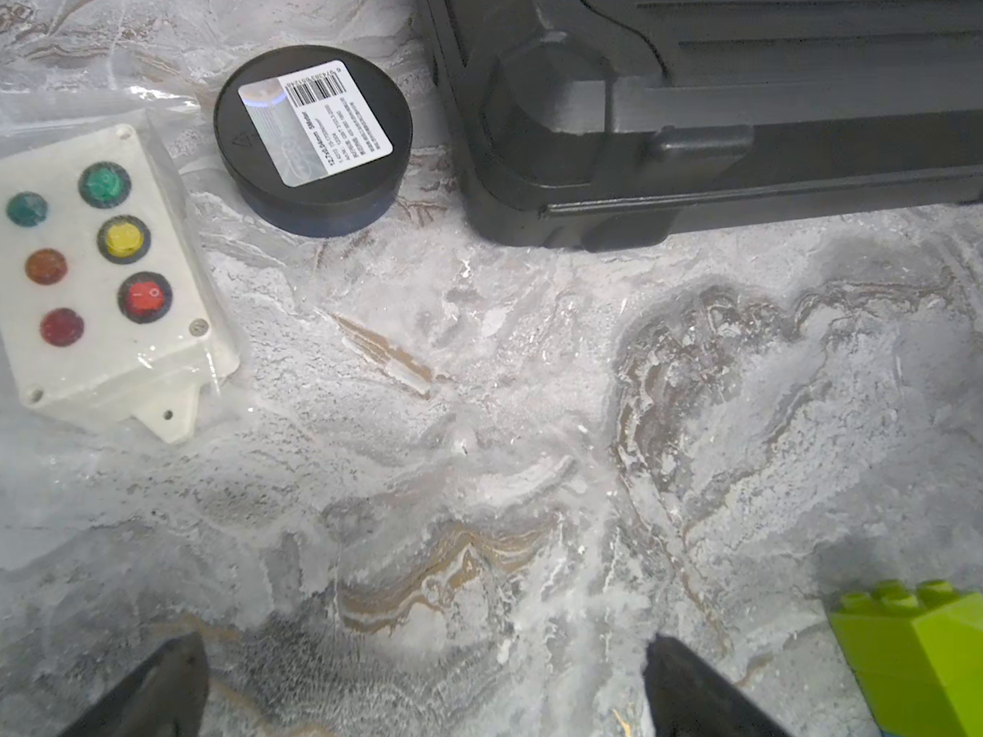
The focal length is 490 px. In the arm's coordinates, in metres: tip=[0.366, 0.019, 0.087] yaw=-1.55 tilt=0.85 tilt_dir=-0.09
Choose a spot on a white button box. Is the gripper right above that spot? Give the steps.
White button box: pixel (84, 268)
Spot straight below the gripper: (397, 637)
Gap right in the picture ≈ -0.104 m
Gap up in the picture ≈ 0.104 m
Picture right, in the arm's axes = (cos(yaw), sin(yaw)) = (cos(-1.55), sin(-1.55)) = (0.021, -1.000)
Picture up, in the arm's axes = (-sin(yaw), cos(yaw)) = (1.000, 0.021)
Move = gap right × picture right + gap up × picture up = -0.104 × (0.021, -1.000) + 0.104 × (1.000, 0.021) = (0.102, 0.106) m
New position = tip + move = (0.366, 0.019) + (0.102, 0.106) = (0.468, 0.125) m
Length of the move = √(0.102² + 0.106²) = 0.147 m
Lined up (within 0.02 m)? 0.147 ≥ 0.02, so no
